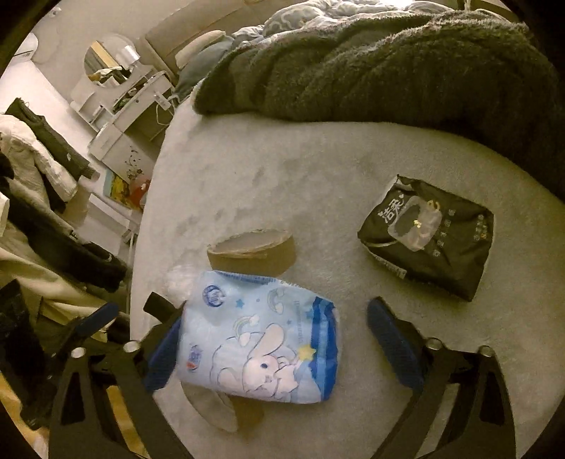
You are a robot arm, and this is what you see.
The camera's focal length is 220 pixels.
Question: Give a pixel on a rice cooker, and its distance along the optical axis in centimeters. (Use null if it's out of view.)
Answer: null

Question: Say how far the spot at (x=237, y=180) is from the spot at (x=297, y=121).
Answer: 9.4 cm

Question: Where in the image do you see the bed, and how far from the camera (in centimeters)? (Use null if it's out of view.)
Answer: (x=317, y=169), 16.8 cm

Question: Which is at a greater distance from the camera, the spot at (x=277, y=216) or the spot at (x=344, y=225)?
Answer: the spot at (x=277, y=216)

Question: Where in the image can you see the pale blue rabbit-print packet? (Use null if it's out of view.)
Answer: (x=261, y=339)

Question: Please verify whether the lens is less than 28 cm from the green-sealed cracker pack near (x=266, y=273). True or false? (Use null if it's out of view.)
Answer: null

